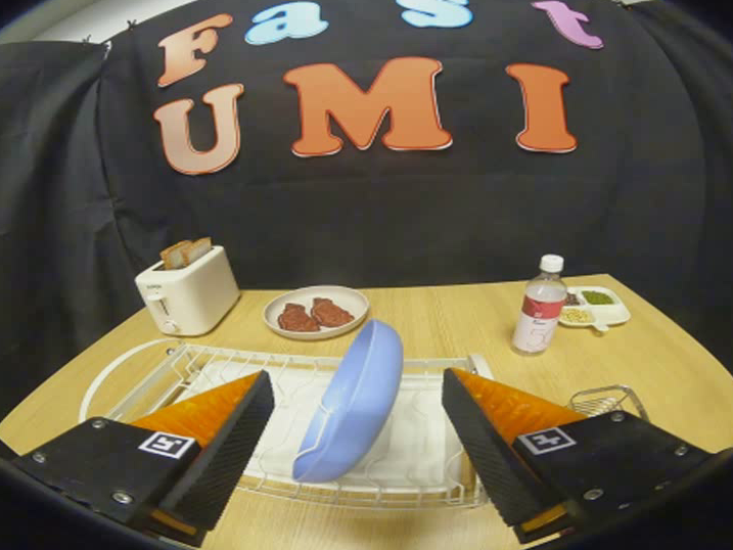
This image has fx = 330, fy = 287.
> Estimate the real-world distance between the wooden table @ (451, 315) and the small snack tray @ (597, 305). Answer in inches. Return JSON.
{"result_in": 11.4}
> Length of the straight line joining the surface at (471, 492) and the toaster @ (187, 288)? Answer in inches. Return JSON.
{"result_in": 21.4}
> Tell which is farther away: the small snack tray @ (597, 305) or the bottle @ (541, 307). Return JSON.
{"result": "small snack tray"}
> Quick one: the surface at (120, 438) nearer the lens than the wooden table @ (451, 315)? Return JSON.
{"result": true}
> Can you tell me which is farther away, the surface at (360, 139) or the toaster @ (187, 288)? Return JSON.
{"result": "surface at (360, 139)"}
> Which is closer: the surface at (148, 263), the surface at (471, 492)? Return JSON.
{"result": "surface at (471, 492)"}
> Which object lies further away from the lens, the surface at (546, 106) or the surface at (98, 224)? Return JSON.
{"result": "surface at (98, 224)"}
